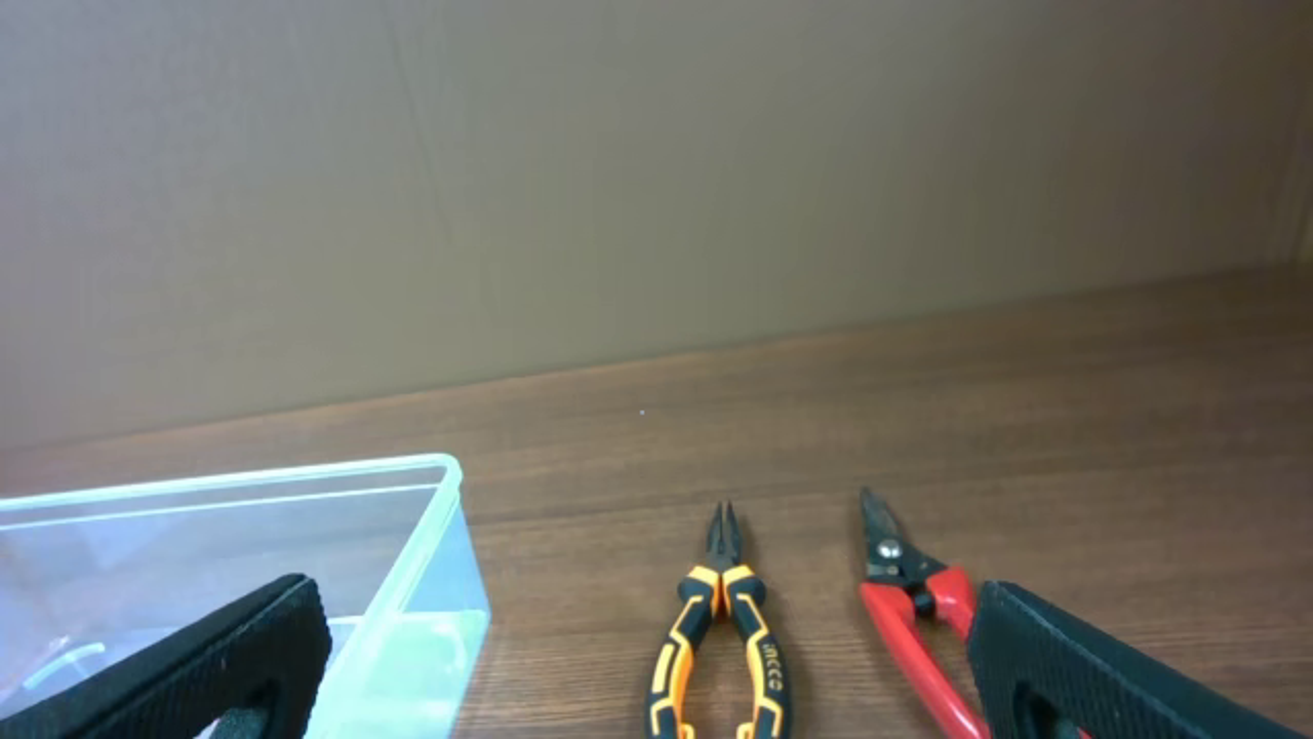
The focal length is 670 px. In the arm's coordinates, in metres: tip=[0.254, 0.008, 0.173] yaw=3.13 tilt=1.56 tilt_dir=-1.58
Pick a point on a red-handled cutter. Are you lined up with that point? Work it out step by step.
Red-handled cutter: at (913, 588)
Where the gripper would land if lowered straight down: below the picture
Error right in the picture ≈ 0.095 m
Error up in the picture ≈ 0.172 m
Picture right, in the arm's axes = (cos(yaw), sin(yaw)) = (cos(3.13), sin(3.13)) = (-1.000, 0.012)
Picture up, in the arm's axes = (-sin(yaw), cos(yaw)) = (-0.012, -1.000)
Move = error right × picture right + error up × picture up = 0.095 × (-1.000, 0.012) + 0.172 × (-0.012, -1.000) = (-0.097, -0.171) m
Target = tip + move = (0.254, 0.008) + (-0.097, -0.171) = (0.157, -0.163) m
Distance to move = √((-0.097)² + (-0.171)²) = 0.197 m
Lined up (within 0.02 m)? 0.197 ≥ 0.02, so no
